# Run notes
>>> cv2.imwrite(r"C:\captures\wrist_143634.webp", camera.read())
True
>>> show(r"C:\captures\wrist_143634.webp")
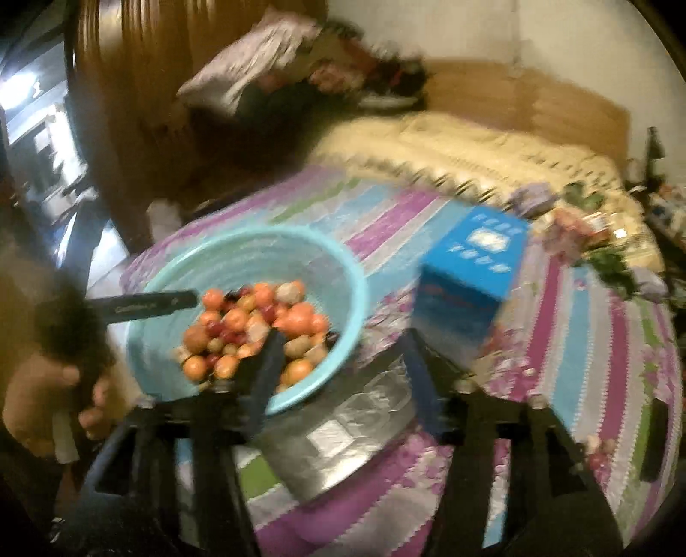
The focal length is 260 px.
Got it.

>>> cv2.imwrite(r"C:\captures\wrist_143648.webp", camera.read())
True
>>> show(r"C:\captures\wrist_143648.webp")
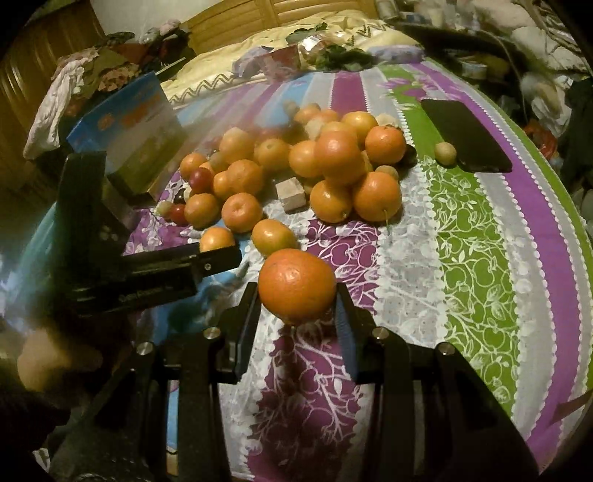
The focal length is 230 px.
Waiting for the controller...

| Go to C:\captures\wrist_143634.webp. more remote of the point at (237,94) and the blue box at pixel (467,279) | the point at (237,94) |
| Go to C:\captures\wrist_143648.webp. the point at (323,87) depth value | 405 millimeters |
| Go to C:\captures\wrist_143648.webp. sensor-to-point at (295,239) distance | 186 millimeters |
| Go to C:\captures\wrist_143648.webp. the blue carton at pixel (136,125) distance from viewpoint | 264 millimeters |
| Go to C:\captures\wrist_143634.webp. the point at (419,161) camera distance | 777 millimeters |
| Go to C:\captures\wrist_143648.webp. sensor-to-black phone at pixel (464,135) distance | 195 millimeters |
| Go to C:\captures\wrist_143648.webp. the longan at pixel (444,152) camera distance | 179 millimeters |
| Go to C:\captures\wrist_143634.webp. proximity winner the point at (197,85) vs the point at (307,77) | the point at (197,85) |
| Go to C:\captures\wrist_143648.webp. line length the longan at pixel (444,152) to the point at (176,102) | 908 millimeters |
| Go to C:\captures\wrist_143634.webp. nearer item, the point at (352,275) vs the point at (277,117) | the point at (352,275) |
